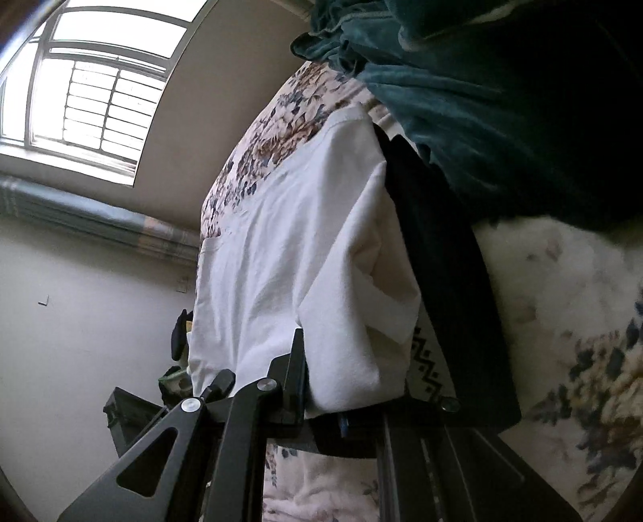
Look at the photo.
**So how far away from us is the spot at pixel (x=521, y=339) in this picture?
(a) 248mm (b) 366mm (c) 168mm**
(c)

**Is the distance from the camera to the spot at pixel (x=166, y=397) greater than the distance to the spot at pixel (x=291, y=410)?
(a) Yes (b) No**
(a)

**For this image, determine the depth of the spot at pixel (x=151, y=326).
(a) 3093mm (b) 1553mm**
(b)

**Determine whether the spot at pixel (x=287, y=409) is positioned at a distance of less than 40mm from the camera.
(a) Yes (b) No**
(b)

**Okay, the spot at pixel (x=158, y=393) versus the spot at pixel (x=507, y=265): which one's closer to the camera?
(a) the spot at pixel (x=158, y=393) (b) the spot at pixel (x=507, y=265)**
(b)

**How far do you reckon the spot at pixel (x=151, y=326) is from the spot at pixel (x=166, y=397)?
(a) 1327mm (b) 569mm (c) 869mm (d) 373mm**
(b)

